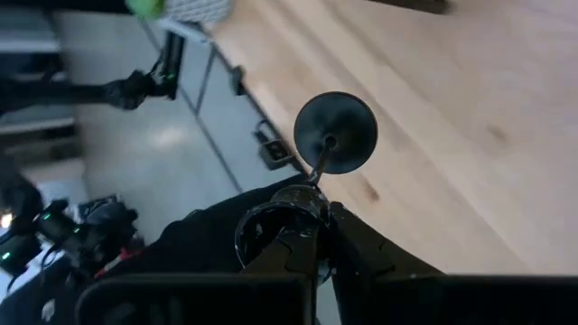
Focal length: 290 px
Compared with the spot at pixel (399,212), is the spot at pixel (298,155) farther from the camera?
yes

How far apart, point to point, are the spot at pixel (336,264) and the spot at pixel (392,153)? I need it in meters.
0.331

closer one? the spot at pixel (217,21) / the spot at pixel (392,153)
spot at pixel (392,153)

How far is the spot at pixel (399,212) away from the spot at pixel (217,21)? I need it in meters.
0.497

Can you see whether the spot at pixel (539,235) or the spot at pixel (37,124) is farther from the camera?
spot at pixel (37,124)

